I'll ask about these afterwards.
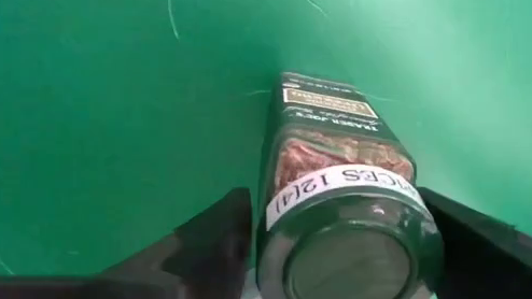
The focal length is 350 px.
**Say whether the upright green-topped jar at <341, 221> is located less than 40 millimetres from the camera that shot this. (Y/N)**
N.

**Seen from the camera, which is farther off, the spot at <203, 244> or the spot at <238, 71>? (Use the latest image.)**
spot at <238, 71>

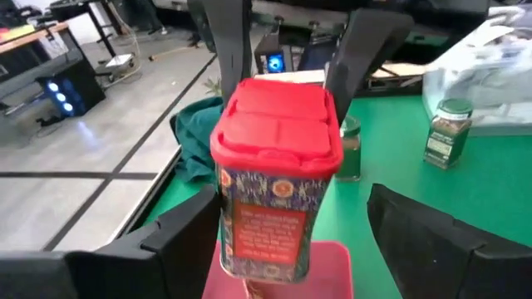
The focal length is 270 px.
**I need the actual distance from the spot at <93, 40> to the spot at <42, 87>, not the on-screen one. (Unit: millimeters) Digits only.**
1893

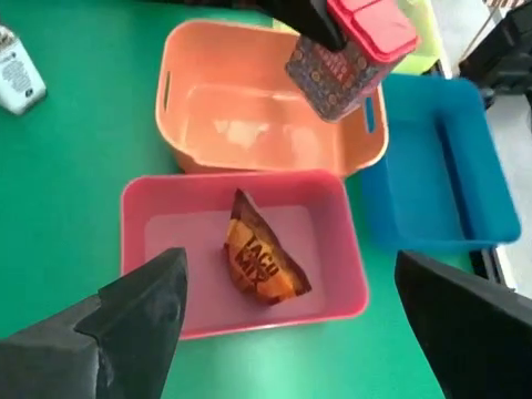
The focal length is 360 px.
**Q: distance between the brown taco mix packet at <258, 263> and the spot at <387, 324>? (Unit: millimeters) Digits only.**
159

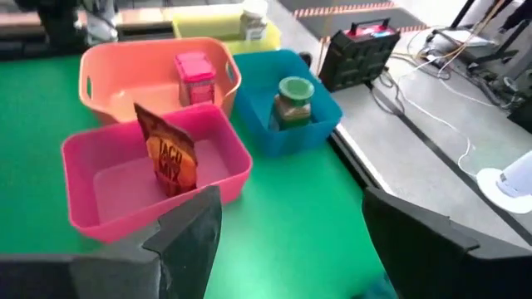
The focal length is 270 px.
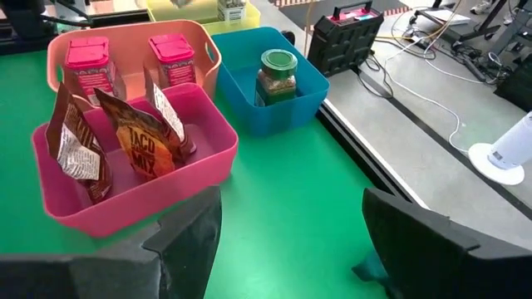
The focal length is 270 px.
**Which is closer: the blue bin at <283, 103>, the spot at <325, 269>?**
spot at <325, 269>

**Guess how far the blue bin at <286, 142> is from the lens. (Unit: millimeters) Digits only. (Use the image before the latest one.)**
384

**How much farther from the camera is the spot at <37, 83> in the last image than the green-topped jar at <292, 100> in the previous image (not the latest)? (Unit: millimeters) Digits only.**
80

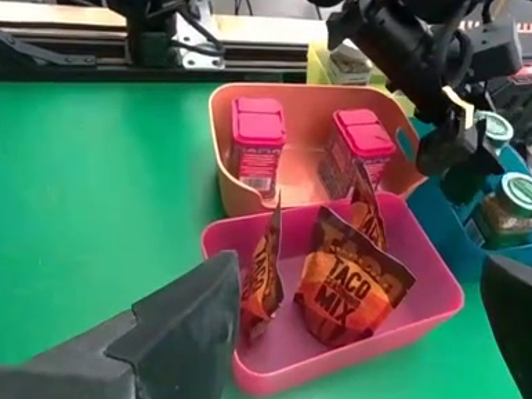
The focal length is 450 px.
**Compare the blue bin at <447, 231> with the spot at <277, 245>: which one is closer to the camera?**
spot at <277, 245>

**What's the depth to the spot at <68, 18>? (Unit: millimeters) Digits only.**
647

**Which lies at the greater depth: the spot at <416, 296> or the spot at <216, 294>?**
spot at <416, 296>

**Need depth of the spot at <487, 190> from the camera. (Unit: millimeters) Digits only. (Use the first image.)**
193

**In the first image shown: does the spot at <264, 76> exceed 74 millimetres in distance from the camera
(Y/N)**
Y.

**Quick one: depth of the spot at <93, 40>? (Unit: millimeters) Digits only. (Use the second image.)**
4405

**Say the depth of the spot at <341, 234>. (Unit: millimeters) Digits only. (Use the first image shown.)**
70

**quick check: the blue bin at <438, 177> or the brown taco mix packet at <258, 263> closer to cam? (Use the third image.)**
brown taco mix packet

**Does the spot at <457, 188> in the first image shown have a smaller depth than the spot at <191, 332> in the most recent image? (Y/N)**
N.

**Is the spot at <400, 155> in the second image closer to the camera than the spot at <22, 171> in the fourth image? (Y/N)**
N.

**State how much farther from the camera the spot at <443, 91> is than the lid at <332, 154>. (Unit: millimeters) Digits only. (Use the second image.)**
378

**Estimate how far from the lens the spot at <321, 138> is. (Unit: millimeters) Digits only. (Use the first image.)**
94

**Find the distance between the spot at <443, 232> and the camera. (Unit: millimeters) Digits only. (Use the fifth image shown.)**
67

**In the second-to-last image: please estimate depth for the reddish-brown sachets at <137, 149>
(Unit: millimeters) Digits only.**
278

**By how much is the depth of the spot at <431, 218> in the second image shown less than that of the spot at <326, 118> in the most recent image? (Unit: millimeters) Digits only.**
429

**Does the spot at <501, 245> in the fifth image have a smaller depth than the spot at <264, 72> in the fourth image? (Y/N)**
Y.

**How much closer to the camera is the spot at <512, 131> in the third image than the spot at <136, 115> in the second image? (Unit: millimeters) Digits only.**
1224

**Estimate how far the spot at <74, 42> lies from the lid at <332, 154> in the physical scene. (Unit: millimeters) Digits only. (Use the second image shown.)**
4229

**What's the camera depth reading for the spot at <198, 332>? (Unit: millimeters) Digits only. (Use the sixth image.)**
81

